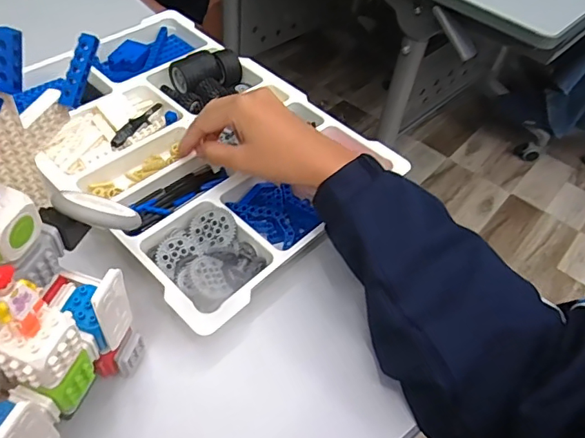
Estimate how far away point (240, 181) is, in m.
0.491
